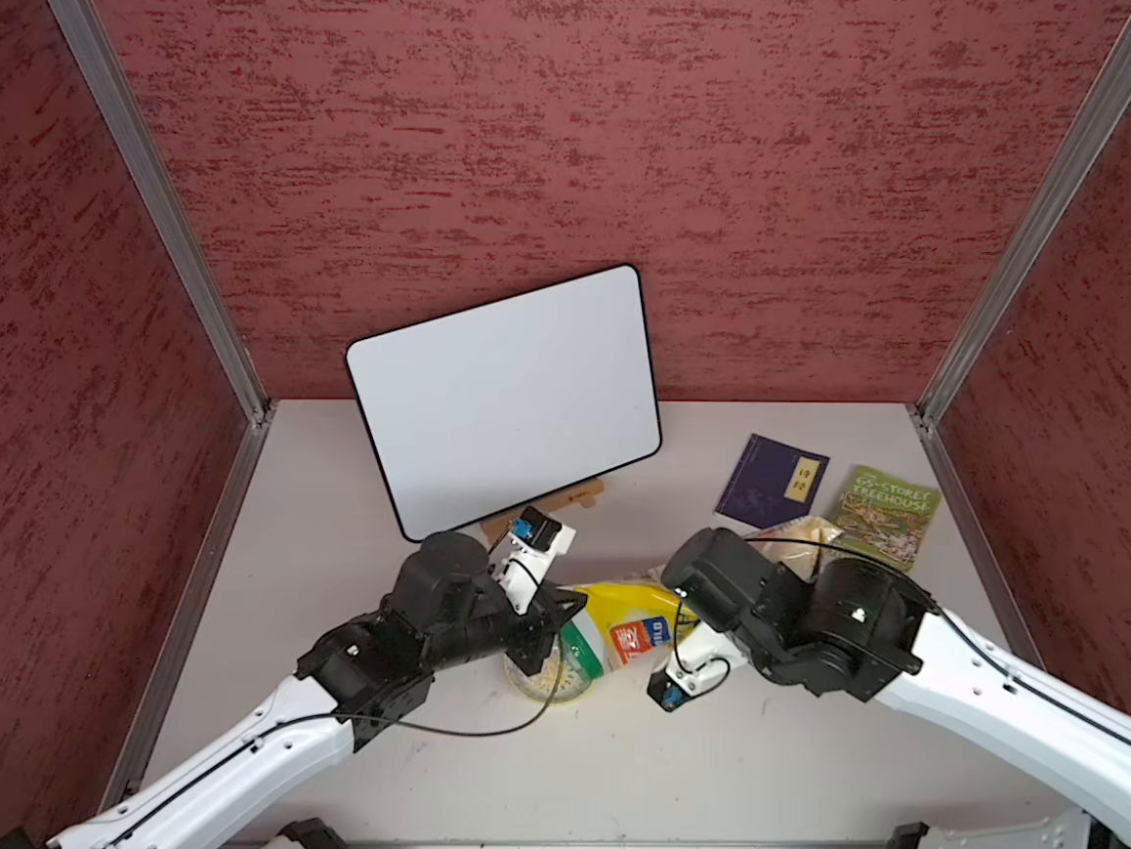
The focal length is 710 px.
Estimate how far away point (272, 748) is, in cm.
48.4
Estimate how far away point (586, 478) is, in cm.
106.7
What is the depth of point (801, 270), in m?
1.061
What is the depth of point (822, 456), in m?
1.158
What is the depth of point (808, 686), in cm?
48.9
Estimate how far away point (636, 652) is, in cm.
77.4
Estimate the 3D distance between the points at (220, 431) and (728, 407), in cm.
86.1
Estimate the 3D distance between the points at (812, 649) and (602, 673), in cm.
34.5
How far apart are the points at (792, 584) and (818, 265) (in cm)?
70.0
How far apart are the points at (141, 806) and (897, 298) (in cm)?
113.1
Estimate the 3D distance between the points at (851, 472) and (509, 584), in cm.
70.6
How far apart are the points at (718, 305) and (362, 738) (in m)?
0.840
